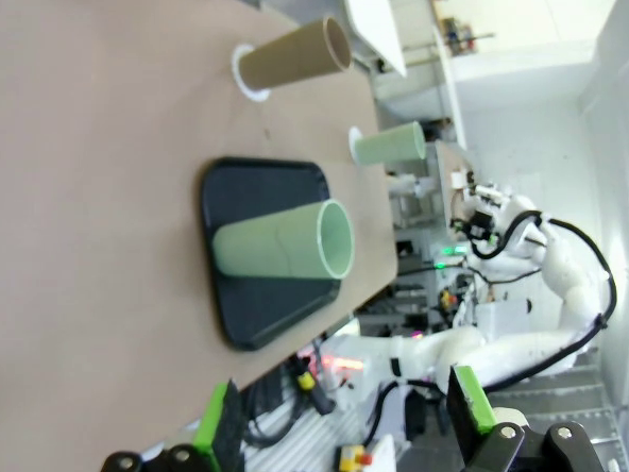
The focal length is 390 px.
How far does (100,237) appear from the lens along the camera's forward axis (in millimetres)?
339

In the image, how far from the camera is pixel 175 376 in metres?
0.399

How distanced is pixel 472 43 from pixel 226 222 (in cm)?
391.1

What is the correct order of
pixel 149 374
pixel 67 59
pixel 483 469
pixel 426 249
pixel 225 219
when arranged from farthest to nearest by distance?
1. pixel 426 249
2. pixel 225 219
3. pixel 149 374
4. pixel 67 59
5. pixel 483 469

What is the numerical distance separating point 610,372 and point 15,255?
18.489 feet

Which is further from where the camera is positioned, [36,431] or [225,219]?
[225,219]

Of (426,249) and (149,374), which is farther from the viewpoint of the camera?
(426,249)

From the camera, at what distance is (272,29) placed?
25.50 inches

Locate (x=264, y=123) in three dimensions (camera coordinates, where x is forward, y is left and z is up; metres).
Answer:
(0.598, 0.080, 0.179)

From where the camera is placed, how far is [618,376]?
11.326 ft

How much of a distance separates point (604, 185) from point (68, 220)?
4890mm

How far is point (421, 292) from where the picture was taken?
8.616ft

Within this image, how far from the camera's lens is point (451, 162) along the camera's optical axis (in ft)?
7.398

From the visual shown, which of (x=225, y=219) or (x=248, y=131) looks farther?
(x=248, y=131)

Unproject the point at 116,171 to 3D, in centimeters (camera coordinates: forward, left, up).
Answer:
(36.0, 20.4, 6.7)

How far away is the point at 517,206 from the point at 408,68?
2.941 m

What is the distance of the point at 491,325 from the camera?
229.3 centimetres

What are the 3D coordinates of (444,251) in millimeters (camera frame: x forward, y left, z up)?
(2431, -848, -99)

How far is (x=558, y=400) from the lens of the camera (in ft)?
13.017

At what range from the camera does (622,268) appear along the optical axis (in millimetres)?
3371

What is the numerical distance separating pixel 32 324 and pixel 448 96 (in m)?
3.414

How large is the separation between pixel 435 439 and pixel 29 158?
4.712m

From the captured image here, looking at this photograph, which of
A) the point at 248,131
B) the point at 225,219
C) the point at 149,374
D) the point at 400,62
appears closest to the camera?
the point at 149,374
